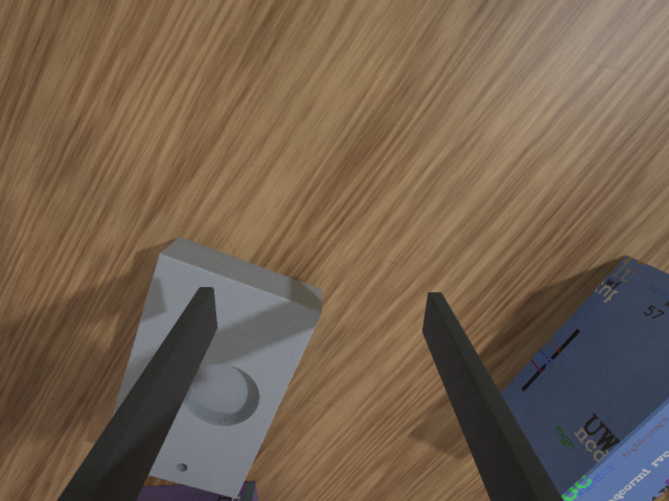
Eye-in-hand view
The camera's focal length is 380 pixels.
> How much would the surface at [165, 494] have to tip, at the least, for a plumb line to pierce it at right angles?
roughly 90°
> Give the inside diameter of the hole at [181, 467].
roughly 6 mm
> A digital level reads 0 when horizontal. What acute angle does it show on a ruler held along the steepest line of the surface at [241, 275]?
roughly 90°
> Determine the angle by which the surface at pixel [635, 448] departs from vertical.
roughly 90°
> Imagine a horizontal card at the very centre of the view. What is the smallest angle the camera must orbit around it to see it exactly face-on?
roughly 19°
